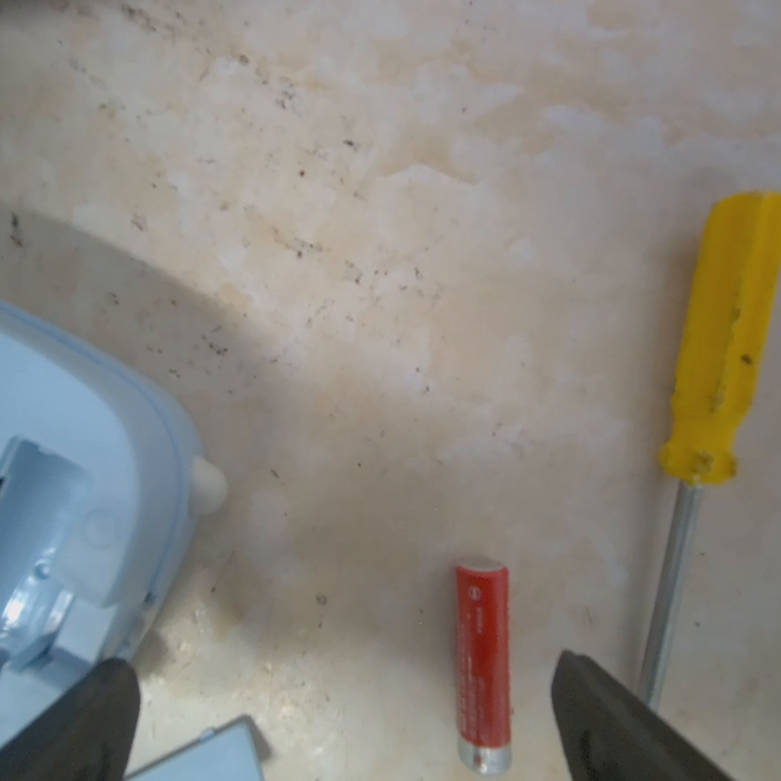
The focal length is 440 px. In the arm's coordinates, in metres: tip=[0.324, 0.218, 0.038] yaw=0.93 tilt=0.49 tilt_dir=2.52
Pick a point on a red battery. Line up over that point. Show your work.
Red battery: pixel (483, 709)
Going straight down, the gripper lands at: (351, 613)
Error right in the image ≈ 0.033 m
Error up in the image ≈ -0.018 m
Image right, in the arm's axes = (cos(yaw), sin(yaw)) = (cos(0.93), sin(0.93)) = (0.598, 0.802)
Image up, in the arm's axes = (-sin(yaw), cos(yaw)) = (-0.802, 0.598)
Move = error right × image right + error up × image up = 0.033 × (0.598, 0.802) + (-0.018) × (-0.802, 0.598) = (0.034, 0.016) m
New position = tip + move = (0.324, 0.218) + (0.034, 0.016) = (0.358, 0.234) m
Distance to move = √(0.034² + 0.016²) = 0.038 m
Lined up to begin with (within 0.02 m)? 0.038 ≥ 0.02, so no
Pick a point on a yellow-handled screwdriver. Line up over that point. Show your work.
Yellow-handled screwdriver: pixel (748, 223)
Going straight down, the gripper lands at: (351, 613)
Error right in the image ≈ 0.095 m
Error up in the image ≈ 0.095 m
Image right, in the arm's axes = (cos(yaw), sin(yaw)) = (cos(0.93), sin(0.93)) = (0.598, 0.802)
Image up, in the arm's axes = (-sin(yaw), cos(yaw)) = (-0.802, 0.598)
Move = error right × image right + error up × image up = 0.095 × (0.598, 0.802) + 0.095 × (-0.802, 0.598) = (-0.019, 0.133) m
New position = tip + move = (0.324, 0.218) + (-0.019, 0.133) = (0.305, 0.351) m
Distance to move = √((-0.019)² + 0.133²) = 0.134 m
Lined up to begin with (within 0.02 m)? 0.134 ≥ 0.02, so no
